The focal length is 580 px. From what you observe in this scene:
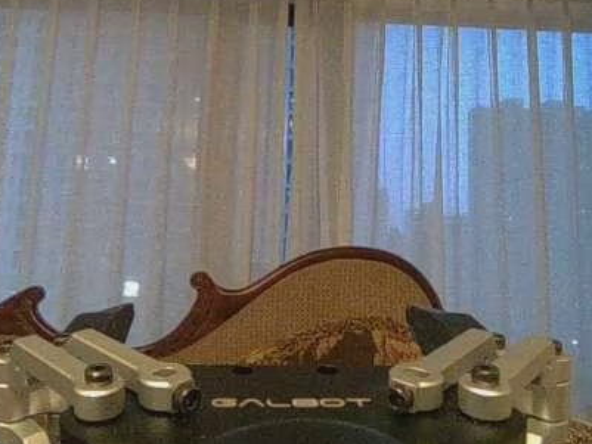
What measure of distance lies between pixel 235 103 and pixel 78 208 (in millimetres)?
856

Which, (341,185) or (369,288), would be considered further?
(341,185)

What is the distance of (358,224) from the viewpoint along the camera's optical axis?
2637 mm

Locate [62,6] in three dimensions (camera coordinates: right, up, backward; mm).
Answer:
(-1099, 1019, -2575)

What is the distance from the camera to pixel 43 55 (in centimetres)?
255.5

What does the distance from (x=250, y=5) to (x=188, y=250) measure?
46.47 inches

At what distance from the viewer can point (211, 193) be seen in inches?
101.69

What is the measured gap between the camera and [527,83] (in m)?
2.728

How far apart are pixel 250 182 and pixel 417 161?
0.765 metres

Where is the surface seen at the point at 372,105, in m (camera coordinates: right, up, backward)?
(0.353, 0.543, -2.686)

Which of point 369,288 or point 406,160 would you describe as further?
point 406,160

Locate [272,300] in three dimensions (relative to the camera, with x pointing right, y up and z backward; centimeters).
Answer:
(-7.9, -25.3, -190.7)

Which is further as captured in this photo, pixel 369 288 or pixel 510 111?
pixel 510 111

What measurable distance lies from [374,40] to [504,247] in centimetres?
111.1

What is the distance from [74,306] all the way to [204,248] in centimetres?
61.8

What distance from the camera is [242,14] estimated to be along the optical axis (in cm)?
264.2

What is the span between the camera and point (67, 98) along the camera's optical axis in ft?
8.381

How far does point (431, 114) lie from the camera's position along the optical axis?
270.0 centimetres

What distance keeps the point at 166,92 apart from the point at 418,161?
1199 mm

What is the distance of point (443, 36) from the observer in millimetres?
2731

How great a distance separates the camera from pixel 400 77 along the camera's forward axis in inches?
106.48
